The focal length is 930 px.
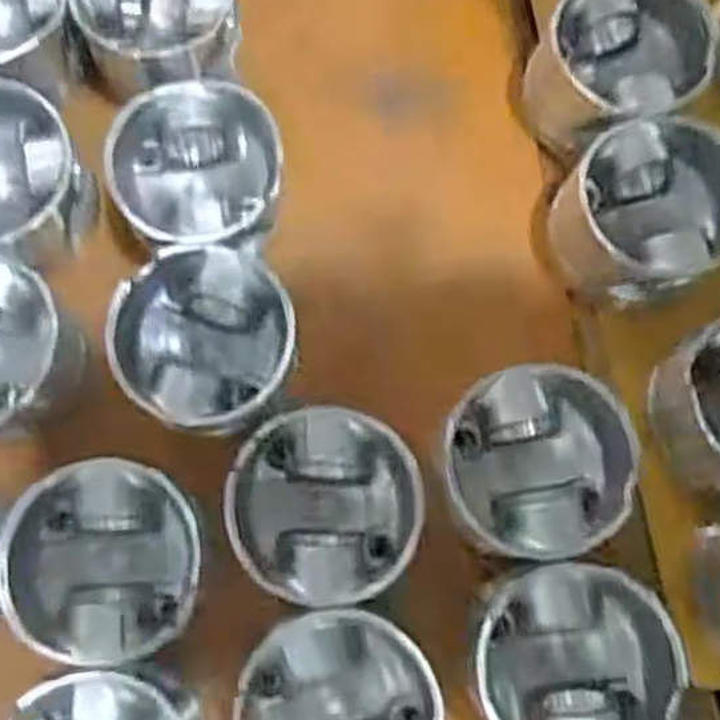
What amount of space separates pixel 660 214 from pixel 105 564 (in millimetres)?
334

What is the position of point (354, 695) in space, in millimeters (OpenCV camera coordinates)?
(-3, 152, 445)

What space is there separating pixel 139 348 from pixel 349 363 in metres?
0.120

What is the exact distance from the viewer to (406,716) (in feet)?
1.450

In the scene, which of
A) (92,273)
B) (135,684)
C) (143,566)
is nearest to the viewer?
(135,684)

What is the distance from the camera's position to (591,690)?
442 millimetres

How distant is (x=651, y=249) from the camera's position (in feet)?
1.534

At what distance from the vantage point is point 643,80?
483 mm

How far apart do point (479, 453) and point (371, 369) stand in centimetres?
8.7

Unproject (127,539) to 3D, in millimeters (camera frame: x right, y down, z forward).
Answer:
(-114, 87, 462)

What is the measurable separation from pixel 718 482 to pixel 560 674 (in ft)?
0.402

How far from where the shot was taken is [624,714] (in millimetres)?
425

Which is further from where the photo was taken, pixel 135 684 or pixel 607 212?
pixel 607 212

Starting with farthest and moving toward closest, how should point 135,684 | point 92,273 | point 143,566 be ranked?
1. point 92,273
2. point 143,566
3. point 135,684

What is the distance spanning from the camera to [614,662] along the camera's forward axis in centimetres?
44.2

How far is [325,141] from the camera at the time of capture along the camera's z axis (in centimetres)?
55.9

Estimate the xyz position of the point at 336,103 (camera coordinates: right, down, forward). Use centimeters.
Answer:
(-1.5, -16.2, 57.1)

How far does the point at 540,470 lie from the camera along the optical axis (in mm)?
459

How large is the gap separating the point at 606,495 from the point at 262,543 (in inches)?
6.52

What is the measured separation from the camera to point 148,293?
18.33 inches

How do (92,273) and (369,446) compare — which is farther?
(92,273)

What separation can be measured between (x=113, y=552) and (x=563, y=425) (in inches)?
8.93

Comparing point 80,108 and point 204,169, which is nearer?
point 204,169
